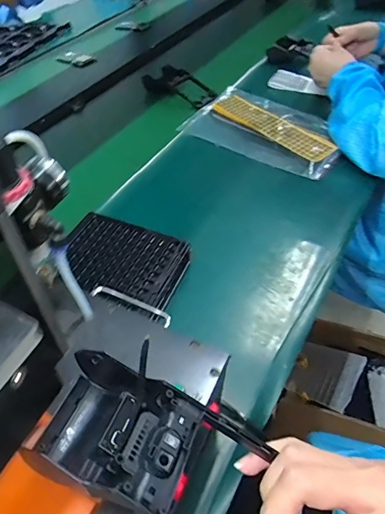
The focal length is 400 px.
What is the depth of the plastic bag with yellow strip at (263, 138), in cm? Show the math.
Opposite edges: (198, 111), (337, 160)
Physical size ≈ 28.6 cm
Apparent size = √((337 − 198)² + (160 − 111)²) = 147 px
Depth = focal length × physical size ÷ apparent size = 400 × 28.6 ÷ 147 = 77.8 cm
